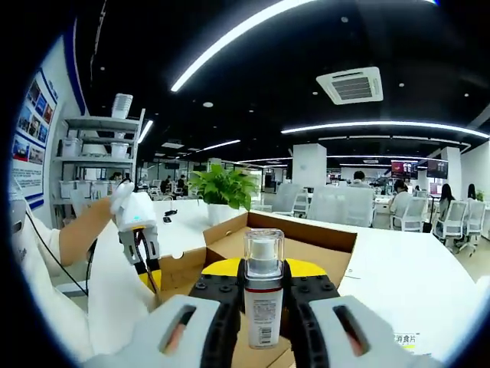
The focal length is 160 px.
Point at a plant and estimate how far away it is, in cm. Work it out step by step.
Location: (220, 185)
Edges: (217, 203), (226, 170)
Size in the image = sqrt((226 - 217)**2 + (203 - 170)**2) = 34 px
Actual size ~ 17.6 cm
Distance from the camera = focal length * actual size / size in the image = 160 * 17.6 / 34 = 82.8 cm
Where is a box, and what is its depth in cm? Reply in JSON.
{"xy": [324, 247], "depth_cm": 31.0}
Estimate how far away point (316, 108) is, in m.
2.919
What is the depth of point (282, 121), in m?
3.758
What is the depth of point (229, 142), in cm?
511.8
